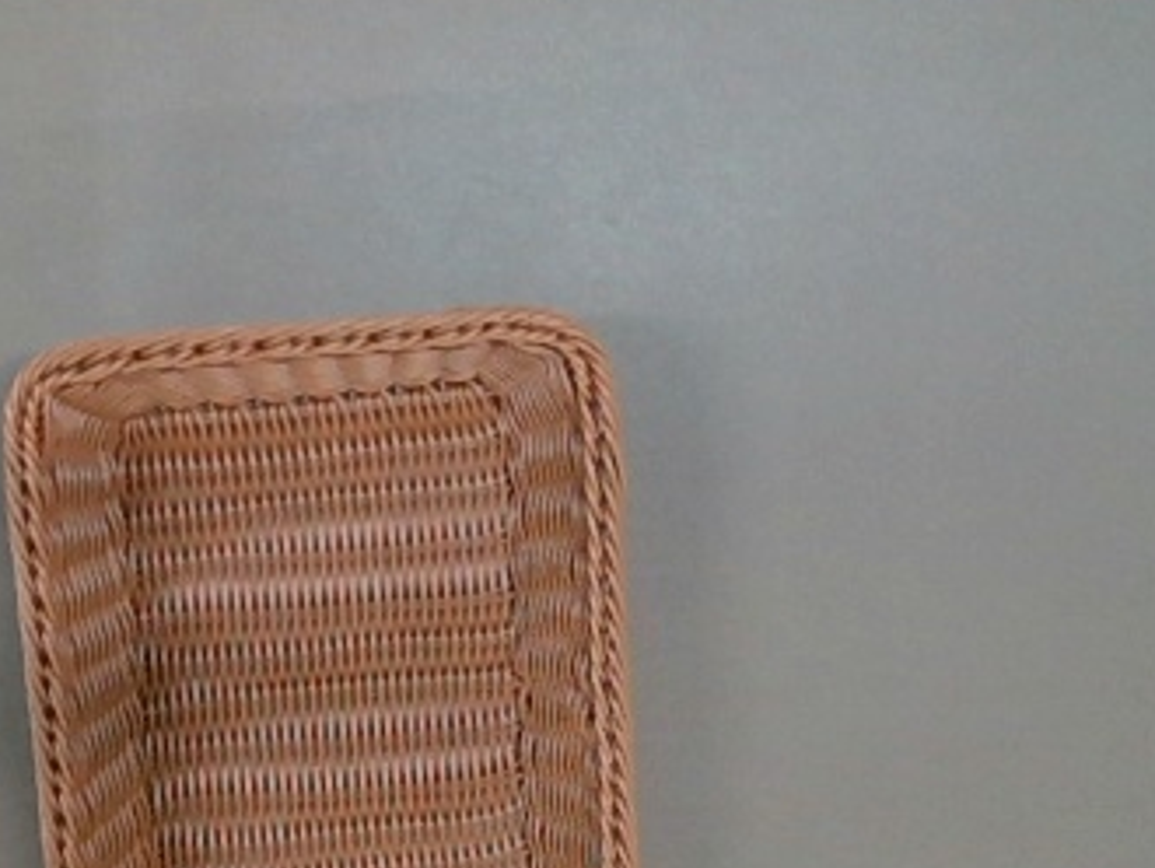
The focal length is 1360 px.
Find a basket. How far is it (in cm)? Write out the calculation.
Pixel: (323, 547)
Endpoints: (37, 746), (623, 703)
Size in the image = sqrt((623 - 37)**2 + (746 - 703)**2) = 588 px
Actual size ~ 24.1 cm
Depth = focal length * actual size / size in the image = 1360 * 24.1 / 588 = 55.7 cm
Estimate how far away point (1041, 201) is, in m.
0.60
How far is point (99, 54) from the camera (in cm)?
58.2
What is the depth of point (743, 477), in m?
0.61
